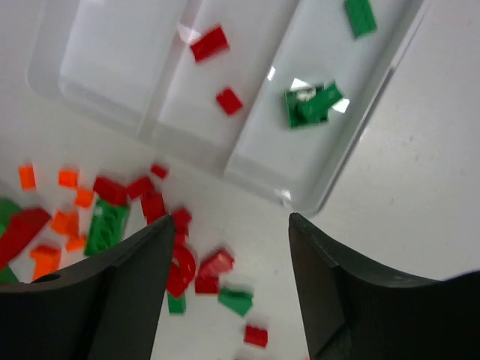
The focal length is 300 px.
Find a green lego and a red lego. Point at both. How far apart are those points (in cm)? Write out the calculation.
Green lego: at (109, 220), depth ~ 29.0 cm
Red lego: at (227, 99), depth ~ 25.1 cm
Difference across the image ~ 16.0 cm
Depth difference = 29.0 - 25.1 = 3.9 cm
Straight-line distance = sqrt(difference across the image**2 + depth difference**2) = sqrt(16.0**2 + 3.9**2) = 16.5 cm
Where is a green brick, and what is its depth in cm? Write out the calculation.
Location: (238, 301)
Opposite edges: (221, 289), (250, 307)
Size in the image = sqrt((250 - 221)**2 + (307 - 289)**2) = 34 px
True size ~ 3.3 cm
Distance = focal length * true size / size in the image = 300 * 3.3 / 34 = 29.1 cm
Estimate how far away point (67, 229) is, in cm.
28.7
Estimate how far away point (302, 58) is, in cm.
24.9
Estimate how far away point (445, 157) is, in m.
0.263
